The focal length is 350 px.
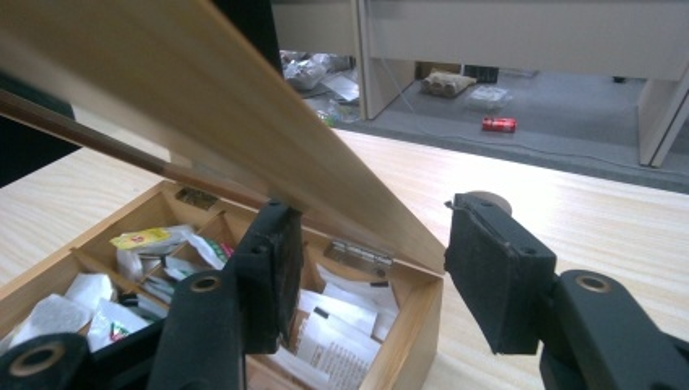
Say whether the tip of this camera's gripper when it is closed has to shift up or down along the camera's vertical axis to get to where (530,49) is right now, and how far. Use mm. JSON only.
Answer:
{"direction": "up", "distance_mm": 553}

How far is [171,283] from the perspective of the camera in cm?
19.1

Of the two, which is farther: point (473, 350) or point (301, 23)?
point (301, 23)

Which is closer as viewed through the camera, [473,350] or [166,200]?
[473,350]

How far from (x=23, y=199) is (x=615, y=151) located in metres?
1.719

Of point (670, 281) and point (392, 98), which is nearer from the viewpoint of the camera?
point (670, 281)

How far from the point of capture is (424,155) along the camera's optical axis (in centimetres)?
40.3

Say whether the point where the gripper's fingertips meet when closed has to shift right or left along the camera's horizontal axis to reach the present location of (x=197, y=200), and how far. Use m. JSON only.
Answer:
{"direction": "left", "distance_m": 0.115}

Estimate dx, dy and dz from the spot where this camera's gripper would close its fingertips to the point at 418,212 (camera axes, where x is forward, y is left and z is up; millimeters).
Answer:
(216, -60, -9)

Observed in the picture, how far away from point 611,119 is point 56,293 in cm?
192.5

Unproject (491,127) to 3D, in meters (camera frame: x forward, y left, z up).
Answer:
(1.557, -0.652, 0.297)

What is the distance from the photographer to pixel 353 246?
19.9 centimetres

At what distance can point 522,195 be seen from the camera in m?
0.331

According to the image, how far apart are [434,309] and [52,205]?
44.4cm

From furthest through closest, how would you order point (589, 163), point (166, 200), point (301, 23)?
point (301, 23) > point (589, 163) > point (166, 200)

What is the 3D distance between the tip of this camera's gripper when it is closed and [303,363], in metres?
0.079

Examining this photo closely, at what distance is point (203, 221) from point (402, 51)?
4.894 feet

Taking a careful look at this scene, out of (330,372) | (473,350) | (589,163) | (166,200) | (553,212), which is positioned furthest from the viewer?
(589,163)

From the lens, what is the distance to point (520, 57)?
135.2cm

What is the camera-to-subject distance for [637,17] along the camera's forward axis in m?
1.130

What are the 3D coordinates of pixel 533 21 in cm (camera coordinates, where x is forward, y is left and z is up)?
(126.7, -68.6, 62.5)

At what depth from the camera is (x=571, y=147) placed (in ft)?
4.623

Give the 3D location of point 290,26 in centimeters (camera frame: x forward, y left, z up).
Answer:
(172.9, 26.4, 82.5)

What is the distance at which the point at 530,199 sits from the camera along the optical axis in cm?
32.6

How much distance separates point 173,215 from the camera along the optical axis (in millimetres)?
277

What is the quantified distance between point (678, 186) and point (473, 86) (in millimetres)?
1006

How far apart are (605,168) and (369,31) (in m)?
1.090
